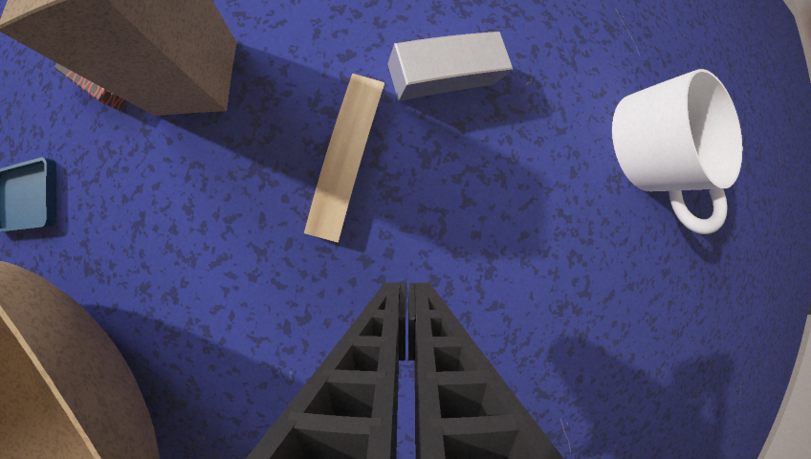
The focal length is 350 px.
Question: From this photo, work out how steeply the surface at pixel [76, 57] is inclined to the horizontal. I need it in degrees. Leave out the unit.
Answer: 90

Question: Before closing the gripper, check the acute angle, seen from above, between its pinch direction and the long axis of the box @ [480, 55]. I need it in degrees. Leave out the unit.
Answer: 16

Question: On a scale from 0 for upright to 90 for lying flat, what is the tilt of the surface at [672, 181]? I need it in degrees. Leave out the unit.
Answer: 0

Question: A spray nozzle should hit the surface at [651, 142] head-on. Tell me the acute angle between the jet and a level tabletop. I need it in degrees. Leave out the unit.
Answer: 0

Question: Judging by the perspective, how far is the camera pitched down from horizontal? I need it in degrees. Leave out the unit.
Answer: 80

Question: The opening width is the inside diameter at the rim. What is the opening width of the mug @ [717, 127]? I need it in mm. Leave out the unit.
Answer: 69

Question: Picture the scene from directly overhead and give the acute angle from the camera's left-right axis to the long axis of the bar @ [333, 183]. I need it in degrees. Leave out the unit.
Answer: 75

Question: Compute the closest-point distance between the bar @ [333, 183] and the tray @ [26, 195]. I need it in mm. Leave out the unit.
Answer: 168

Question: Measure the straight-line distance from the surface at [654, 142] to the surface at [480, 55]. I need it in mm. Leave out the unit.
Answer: 114

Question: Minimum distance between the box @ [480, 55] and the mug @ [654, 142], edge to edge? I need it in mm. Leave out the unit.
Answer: 90

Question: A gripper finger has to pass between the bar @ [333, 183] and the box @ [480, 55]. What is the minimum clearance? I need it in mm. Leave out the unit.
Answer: 6

